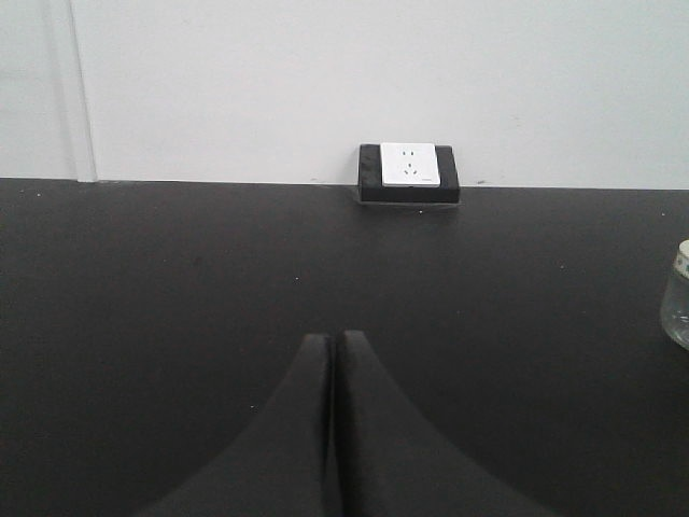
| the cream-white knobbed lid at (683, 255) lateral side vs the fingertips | Right. |
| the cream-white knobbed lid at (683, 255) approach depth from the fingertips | 28.7 centimetres. |
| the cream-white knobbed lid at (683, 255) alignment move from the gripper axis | Right 28.7 centimetres / down 10.1 centimetres. |
